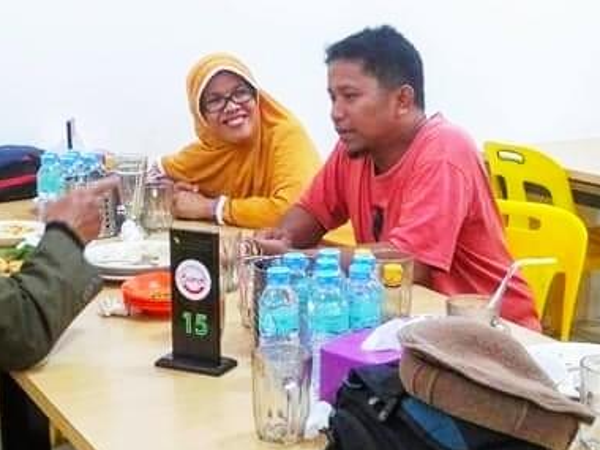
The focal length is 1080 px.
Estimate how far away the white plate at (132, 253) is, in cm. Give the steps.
Endpoints: (86, 258), (168, 253)
Physical size ≈ 17.1 cm
Size in pixels = √((168 − 86)² + (258 − 253)²) = 82 px
Depth = focal length × physical size / size in pixels = 1080 × 17.1 / 82 = 225.2 cm
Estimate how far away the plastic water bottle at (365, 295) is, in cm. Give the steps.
Endpoints: (364, 251), (366, 329)
Physical size ≈ 11.9 cm
Size in pixels = √((366 − 364)² + (329 − 251)²) = 78 px
Depth = focal length × physical size / size in pixels = 1080 × 11.9 / 78 = 164.8 cm
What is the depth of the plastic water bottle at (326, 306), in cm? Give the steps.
Endpoints: (321, 255), (320, 346)
Physical size ≈ 13.5 cm
Size in pixels = √((321 − 320)² + (346 − 255)²) = 91 px
Depth = focal length × physical size / size in pixels = 1080 × 13.5 / 91 = 160.2 cm
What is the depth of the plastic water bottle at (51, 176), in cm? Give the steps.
Endpoints: (49, 150), (49, 201)
Physical size ≈ 13.1 cm
Size in pixels = 201 − 150 = 51 px
Depth = focal length × physical size / size in pixels = 1080 × 13.1 / 51 = 277.4 cm
